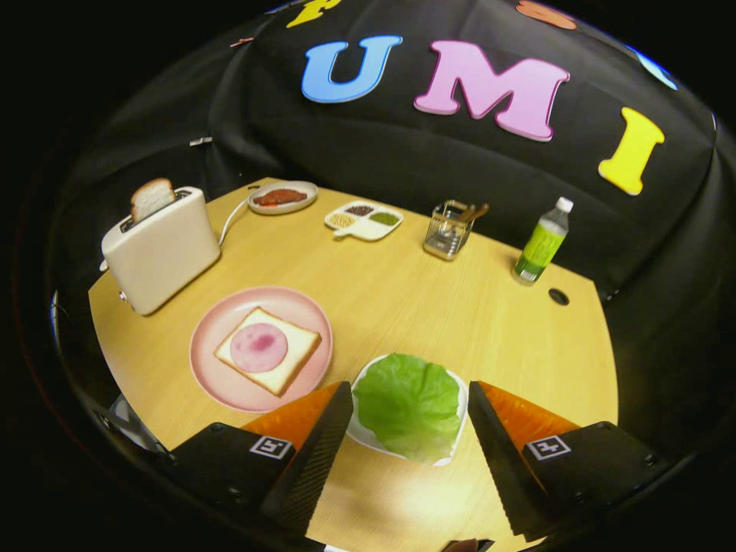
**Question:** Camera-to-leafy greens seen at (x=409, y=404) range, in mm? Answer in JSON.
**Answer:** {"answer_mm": 241}

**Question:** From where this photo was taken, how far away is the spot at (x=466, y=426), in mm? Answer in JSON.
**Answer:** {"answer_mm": 225}

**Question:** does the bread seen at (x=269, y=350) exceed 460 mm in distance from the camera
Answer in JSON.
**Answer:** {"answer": false}

